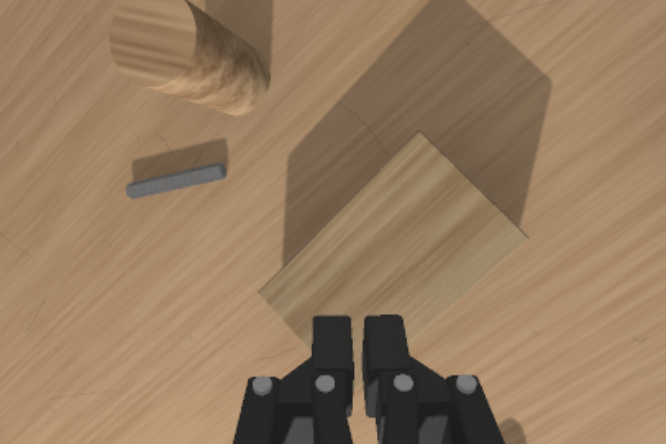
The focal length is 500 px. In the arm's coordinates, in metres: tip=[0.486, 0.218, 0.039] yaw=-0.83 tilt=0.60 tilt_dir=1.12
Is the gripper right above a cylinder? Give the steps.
Cylinder: at (186, 53)
Spot straight below the gripper: (385, 293)
Offset right in the picture ~ -0.066 m
Offset up in the picture ~ 0.093 m
Picture right, in the arm's axes = (cos(yaw), sin(yaw)) = (cos(-0.83), sin(-0.83)) = (0.675, -0.738)
Picture up, in the arm's axes = (-sin(yaw), cos(yaw)) = (0.738, 0.675)
Move = offset right * picture right + offset up * picture up = -0.066 * (0.675, -0.738) + 0.093 * (0.738, 0.675) = (0.024, 0.111) m
New position = tip + move = (0.486, 0.218) + (0.024, 0.111) = (0.510, 0.329) m
Distance to move = sqrt(0.024**2 + 0.111**2) = 0.114 m
Lined up (within 0.02 m)? 0.114 >= 0.02, so no
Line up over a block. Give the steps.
Block: at (396, 249)
Spot straight below the gripper: (385, 293)
Offset right in the picture ~ 0.005 m
Offset up in the picture ~ 0.019 m
Picture right, in the arm's axes = (cos(yaw), sin(yaw)) = (cos(-0.83), sin(-0.83)) = (0.675, -0.738)
Picture up, in the arm's axes = (-sin(yaw), cos(yaw)) = (0.738, 0.675)
Move = offset right * picture right + offset up * picture up = 0.005 * (0.675, -0.738) + 0.019 * (0.738, 0.675) = (0.017, 0.009) m
New position = tip + move = (0.486, 0.218) + (0.017, 0.009) = (0.503, 0.227) m
Distance to move = sqrt(0.017**2 + 0.009**2) = 0.019 m
Lined up already (within 0.02 m)? 0.019 < 0.02, so yes
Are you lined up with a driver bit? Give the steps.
Driver bit: at (176, 181)
Spot straight below the gripper: (385, 293)
Offset right in the picture ~ -0.111 m
Offset up in the picture ~ 0.049 m
Picture right, in the arm's axes = (cos(yaw), sin(yaw)) = (cos(-0.83), sin(-0.83)) = (0.675, -0.738)
Picture up, in the arm's axes = (-sin(yaw), cos(yaw)) = (0.738, 0.675)
Move = offset right * picture right + offset up * picture up = -0.111 * (0.675, -0.738) + 0.049 * (0.738, 0.675) = (-0.039, 0.115) m
New position = tip + move = (0.486, 0.218) + (-0.039, 0.115) = (0.447, 0.333) m
Distance to move = sqrt((-0.039)**2 + 0.115**2) = 0.121 m
Lined up (within 0.02 m)? 0.121 >= 0.02, so no
